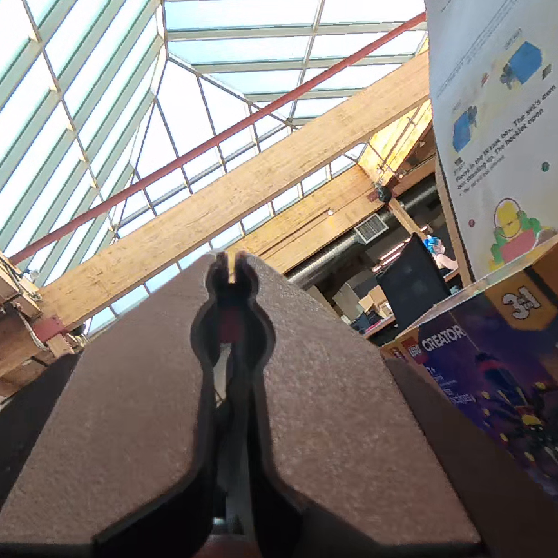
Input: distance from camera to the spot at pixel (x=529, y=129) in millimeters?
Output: 381
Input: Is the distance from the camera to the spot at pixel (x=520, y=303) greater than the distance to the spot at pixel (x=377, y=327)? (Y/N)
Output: N.
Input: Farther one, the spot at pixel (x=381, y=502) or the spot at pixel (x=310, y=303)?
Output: spot at pixel (x=310, y=303)
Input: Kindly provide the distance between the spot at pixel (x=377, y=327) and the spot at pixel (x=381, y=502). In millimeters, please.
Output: 4644
